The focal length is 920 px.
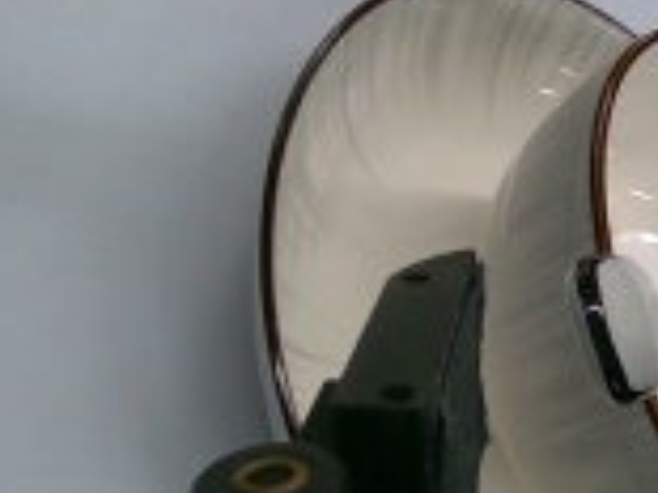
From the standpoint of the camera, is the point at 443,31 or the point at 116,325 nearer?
the point at 116,325

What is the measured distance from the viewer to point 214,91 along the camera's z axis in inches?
7.79

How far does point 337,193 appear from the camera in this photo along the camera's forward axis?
0.627 ft

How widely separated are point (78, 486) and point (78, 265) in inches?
1.47

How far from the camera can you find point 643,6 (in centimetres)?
31.0

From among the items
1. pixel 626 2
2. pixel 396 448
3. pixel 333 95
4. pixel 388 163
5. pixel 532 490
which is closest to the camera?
pixel 396 448

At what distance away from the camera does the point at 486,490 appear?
186 millimetres

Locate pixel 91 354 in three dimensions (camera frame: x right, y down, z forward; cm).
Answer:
(-3.8, 1.8, 16.3)

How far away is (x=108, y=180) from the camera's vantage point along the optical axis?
0.583 feet

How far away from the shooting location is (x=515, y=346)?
0.485 feet

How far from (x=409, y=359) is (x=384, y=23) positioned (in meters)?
0.121

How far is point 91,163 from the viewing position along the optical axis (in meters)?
0.178

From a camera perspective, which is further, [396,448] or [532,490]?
[532,490]

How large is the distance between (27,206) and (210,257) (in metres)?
0.032

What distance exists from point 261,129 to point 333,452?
13.2 cm

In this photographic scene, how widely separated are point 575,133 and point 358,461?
8.7cm

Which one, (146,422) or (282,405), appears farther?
(146,422)

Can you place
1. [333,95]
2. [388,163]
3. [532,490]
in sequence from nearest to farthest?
[532,490]
[333,95]
[388,163]

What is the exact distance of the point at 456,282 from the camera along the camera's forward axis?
9.9cm

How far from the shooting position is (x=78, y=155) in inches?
6.96

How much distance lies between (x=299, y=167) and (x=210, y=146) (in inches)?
1.03

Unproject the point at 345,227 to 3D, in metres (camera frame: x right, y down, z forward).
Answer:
(0.004, -0.004, 0.191)

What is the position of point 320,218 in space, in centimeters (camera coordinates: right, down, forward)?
(-0.1, -0.5, 18.5)
